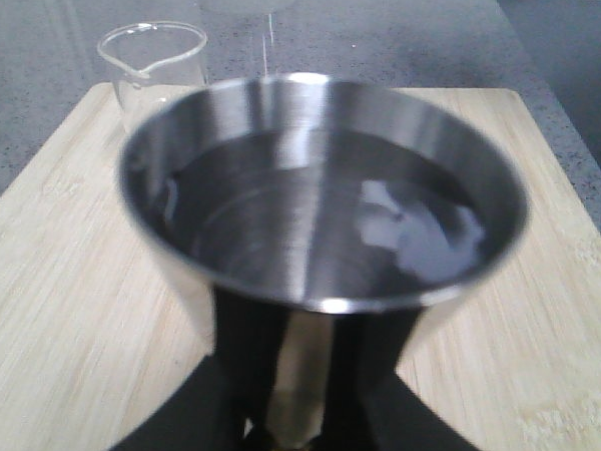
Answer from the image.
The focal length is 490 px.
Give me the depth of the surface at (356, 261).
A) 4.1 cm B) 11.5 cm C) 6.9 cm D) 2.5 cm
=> B
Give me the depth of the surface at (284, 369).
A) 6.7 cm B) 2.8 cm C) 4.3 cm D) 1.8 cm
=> A
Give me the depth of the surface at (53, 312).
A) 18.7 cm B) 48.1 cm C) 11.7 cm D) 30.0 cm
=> A
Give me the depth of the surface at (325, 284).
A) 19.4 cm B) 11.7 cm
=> B
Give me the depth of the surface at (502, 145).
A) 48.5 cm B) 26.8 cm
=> B
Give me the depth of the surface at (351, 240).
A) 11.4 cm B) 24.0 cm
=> A
